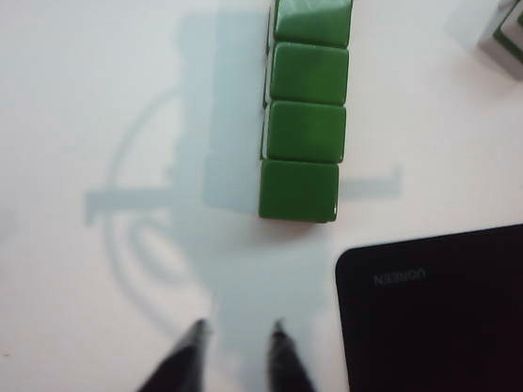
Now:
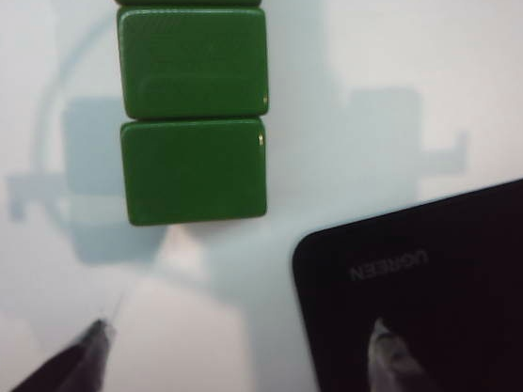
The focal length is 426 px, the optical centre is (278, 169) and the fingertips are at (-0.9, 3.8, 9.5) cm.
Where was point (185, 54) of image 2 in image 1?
[304, 126]
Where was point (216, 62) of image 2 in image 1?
[319, 132]
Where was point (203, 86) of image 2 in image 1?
[311, 143]
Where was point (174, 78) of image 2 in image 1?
[296, 138]
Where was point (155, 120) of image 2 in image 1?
[283, 159]
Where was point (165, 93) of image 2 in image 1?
[290, 145]
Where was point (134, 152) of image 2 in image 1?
[269, 176]
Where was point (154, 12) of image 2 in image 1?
[291, 103]
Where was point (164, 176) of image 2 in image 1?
[282, 190]
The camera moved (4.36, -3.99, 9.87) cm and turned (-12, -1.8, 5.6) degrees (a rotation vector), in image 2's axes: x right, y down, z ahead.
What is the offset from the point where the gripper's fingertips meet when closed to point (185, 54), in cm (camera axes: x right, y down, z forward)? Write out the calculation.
Same point in image 1: (304, 126)
Lens distortion: small
Corrected for the turn = (304, 126) rotated by (12, 1.8, -5.6) degrees = (310, 29)
Parallax in x = 310 − 185 = 125 px
Pixels from centre = 310 − 278 = 32 px
Depth = (focal length × move right − pixels from centre × move ahead) / parallax = (426 × 4.36 − 32 × 9.87) / 125 = (1857.36 − 315.84) / 125 = 1541.52 / 125 = 12.3 cm
Right of the camera = (x − centre x) × depth / focal length = (185 − 278) × 12.3 / 426 = -2.7 cm
Down from the camera = (y − centre y) × depth / focal length = (54 − 169) × 12.3 / 426 = -3.3 cm
From the fingertips = (right, down, depth) − fingertips = (-2.7, -3.3, 12.3) − (-0.9, 3.8, 9.5) = (-1.8, -7.1, 2.8) cm
Is that point where the fingertips would close? no
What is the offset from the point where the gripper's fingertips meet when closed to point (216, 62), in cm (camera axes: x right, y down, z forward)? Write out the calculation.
Same point in image 1: (319, 132)
Lens distortion: small
Corrected for the turn = (319, 132) rotated by (12, 1.8, -5.6) degrees = (326, 34)
Parallax in x = 326 − 216 = 110 px
Pixels from centre = 326 − 278 = 48 px
Depth = (focal length × move right − pixels from centre × move ahead) / parallax = (426 × 4.36 − 48 × 9.87) / 110 = (1857.36 − 473.76) / 110 = 1383.6 / 110 = 12.6 cm
Right of the camera = (x − centre x) × depth / focal length = (216 − 278) × 12.6 / 426 = -1.8 cm
Down from the camera = (y − centre y) × depth / focal length = (62 − 169) × 12.6 / 426 = -3.2 cm
From the fingertips = (right, down, depth) − fingertips = (-1.8, -3.2, 12.6) − (-0.9, 3.8, 9.5) = (-0.9, -7.0, 3.1) cm
Is that point where the fingertips would close? no
